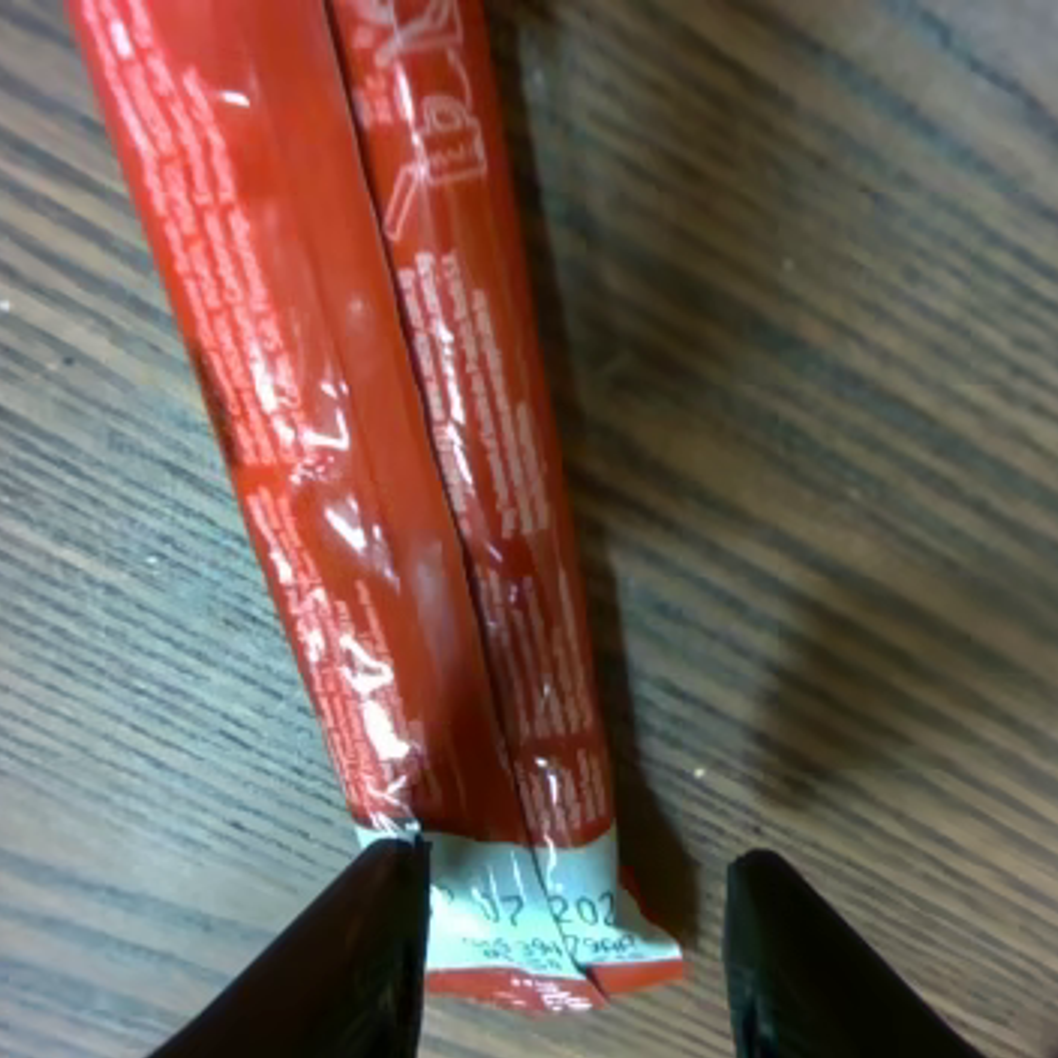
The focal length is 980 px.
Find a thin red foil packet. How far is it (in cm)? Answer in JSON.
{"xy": [302, 109], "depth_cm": 6.9}
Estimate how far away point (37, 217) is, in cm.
8.1
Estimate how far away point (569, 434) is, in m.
0.09
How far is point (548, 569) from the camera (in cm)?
8.6
